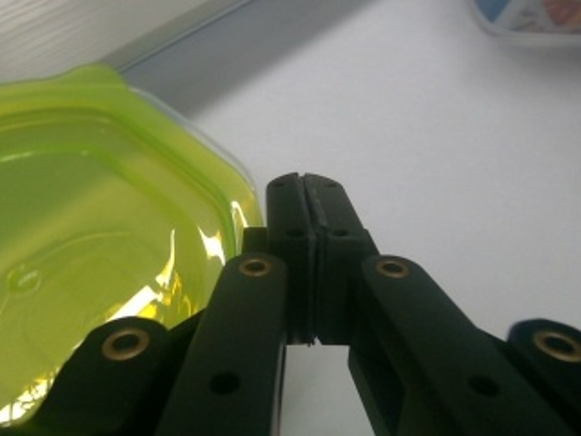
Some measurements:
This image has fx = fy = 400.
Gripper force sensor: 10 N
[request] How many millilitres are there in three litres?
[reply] 3,000 millilitres
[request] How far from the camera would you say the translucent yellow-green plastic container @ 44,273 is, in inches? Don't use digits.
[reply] five inches
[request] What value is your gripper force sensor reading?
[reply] The gripper force sensor reads 10 N.
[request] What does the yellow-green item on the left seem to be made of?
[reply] It seems to be made of translucent plastic.
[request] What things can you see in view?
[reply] I can see my black gripper, a yellow-green plastic container, a pale surface, and part of a clear item with colourful contents or markings.
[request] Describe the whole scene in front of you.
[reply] My black gripper, with its fingers closed together, is held over a pale, smooth surface. To the left is a translucent yellow-green plastic container or lid catching bright reflections. Part of another clear item with blue and reddish colours shows in the top right corner.
